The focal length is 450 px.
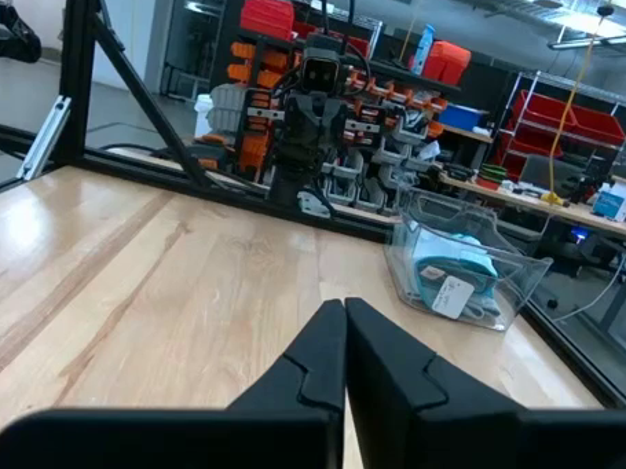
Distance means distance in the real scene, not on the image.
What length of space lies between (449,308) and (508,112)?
4.88m

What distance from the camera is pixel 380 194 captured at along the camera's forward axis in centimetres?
264.0

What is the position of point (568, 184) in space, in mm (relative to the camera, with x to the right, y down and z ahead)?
(1655, -320, 2928)

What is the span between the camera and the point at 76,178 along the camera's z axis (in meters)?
0.68

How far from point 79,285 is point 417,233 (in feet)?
1.33

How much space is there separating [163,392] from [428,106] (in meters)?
2.36

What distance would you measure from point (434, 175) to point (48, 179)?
7.213ft

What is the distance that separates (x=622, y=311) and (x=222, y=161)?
9.190 feet

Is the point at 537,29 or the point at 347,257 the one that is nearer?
the point at 347,257

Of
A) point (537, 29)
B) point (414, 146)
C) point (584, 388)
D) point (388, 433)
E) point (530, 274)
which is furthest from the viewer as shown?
point (537, 29)

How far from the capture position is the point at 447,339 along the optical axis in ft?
1.70

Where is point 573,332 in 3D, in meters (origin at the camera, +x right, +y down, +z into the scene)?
(1.666, 0.628, 2.882)

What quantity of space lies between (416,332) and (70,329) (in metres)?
0.35

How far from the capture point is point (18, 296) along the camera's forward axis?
0.37 m

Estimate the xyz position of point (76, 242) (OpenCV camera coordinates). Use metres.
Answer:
(-0.267, 0.009, 0.488)

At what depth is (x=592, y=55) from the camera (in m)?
4.70

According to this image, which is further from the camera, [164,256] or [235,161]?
[235,161]

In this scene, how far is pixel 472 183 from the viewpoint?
252.0cm

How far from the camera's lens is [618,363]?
2.63 m

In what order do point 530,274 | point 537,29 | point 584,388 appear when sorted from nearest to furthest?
1. point 584,388
2. point 530,274
3. point 537,29

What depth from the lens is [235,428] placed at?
0.03 metres

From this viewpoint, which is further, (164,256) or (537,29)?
(537,29)

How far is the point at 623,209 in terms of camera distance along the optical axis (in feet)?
8.76
